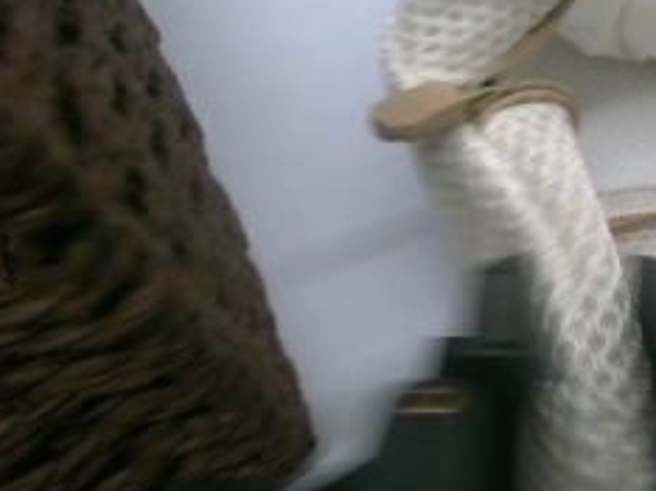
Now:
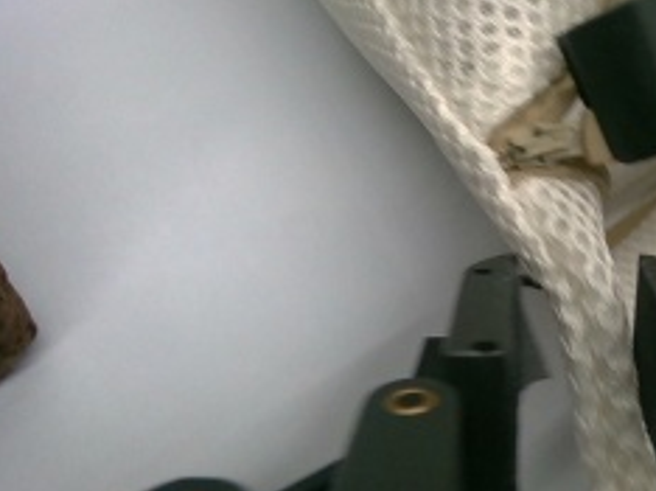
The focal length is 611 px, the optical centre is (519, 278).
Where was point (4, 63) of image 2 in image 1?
[320, 151]
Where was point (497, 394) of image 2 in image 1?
on the gripper
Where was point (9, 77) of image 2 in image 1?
[323, 165]
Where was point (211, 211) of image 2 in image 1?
hidden
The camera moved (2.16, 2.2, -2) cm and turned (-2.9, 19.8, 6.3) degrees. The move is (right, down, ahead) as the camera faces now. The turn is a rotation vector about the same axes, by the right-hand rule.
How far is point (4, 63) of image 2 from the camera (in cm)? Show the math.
In image 1: (320, 151)
Lens distortion: small
Without the rotation = (320, 151) rotated by (2.9, -19.8, -6.3) degrees = (21, 129)
Disparity in y = 129 - 63 = 66 px
Pixels from centre = 129 - 278 = -149 px
Depth = (focal length * move down - pixels from centre * move ahead) / disparity = (611 * 2.2 - (-149) * (-2)) / 66 = (1344.2 - 298) / 66 = 1046.2 / 66 = 15.9 cm
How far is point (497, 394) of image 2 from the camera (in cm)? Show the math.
In image 1: it moves with the camera, so can't triangulate
Estimated depth: about 7.3 cm
